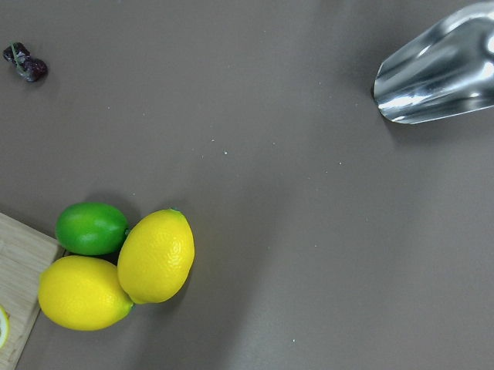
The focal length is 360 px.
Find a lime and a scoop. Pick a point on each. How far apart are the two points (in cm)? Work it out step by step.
Lime: at (91, 227), depth ≈ 33.6 cm
Scoop: at (438, 77), depth ≈ 34.4 cm
Difference across the image ≈ 36.1 cm
Depth difference = 34.4 - 33.6 = 0.8 cm
Total distance = √(difference across the image² + depth difference²) = √(36.1² + 0.8²) = 36.1 cm
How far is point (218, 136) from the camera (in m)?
0.379
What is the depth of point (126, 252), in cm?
32.1
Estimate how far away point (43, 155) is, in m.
0.399
